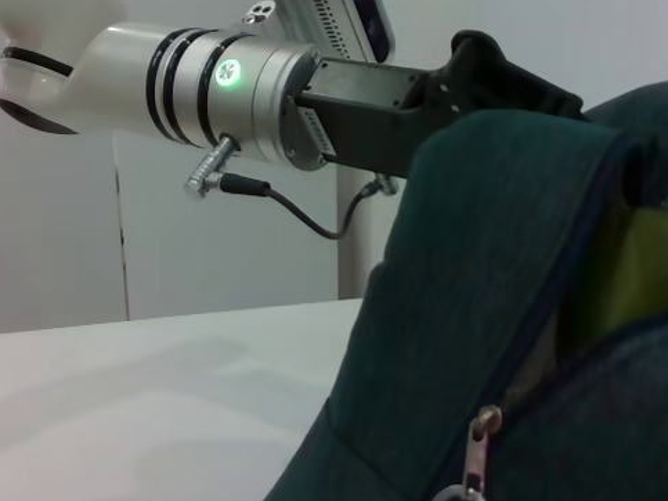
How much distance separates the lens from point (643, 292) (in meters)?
0.224

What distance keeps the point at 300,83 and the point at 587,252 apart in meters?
0.184

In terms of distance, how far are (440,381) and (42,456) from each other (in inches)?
11.73

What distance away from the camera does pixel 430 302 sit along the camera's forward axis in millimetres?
241

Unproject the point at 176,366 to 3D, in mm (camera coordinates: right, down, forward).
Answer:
(-108, 79, 575)

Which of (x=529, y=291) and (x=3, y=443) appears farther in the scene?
(x=3, y=443)

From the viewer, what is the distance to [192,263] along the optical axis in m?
1.437

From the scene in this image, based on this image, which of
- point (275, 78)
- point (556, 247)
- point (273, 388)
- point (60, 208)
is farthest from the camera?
point (60, 208)

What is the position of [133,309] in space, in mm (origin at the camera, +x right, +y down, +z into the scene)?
(-343, 100, 1429)

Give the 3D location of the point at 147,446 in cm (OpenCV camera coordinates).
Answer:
(-10.4, 10.9, 47.1)

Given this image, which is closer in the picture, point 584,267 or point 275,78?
point 584,267

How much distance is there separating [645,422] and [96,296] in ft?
4.254

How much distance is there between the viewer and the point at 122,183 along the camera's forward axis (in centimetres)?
136.2

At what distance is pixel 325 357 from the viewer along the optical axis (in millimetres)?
604

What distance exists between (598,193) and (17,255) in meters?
1.266

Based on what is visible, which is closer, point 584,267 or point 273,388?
point 584,267

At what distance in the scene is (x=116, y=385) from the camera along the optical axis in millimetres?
542

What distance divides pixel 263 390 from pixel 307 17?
0.242 meters

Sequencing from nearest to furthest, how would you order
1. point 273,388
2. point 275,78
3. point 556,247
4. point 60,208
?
point 556,247
point 275,78
point 273,388
point 60,208

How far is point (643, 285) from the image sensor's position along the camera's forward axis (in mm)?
224

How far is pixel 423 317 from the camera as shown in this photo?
9.53 inches

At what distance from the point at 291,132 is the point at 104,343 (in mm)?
301

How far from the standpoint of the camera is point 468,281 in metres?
0.233
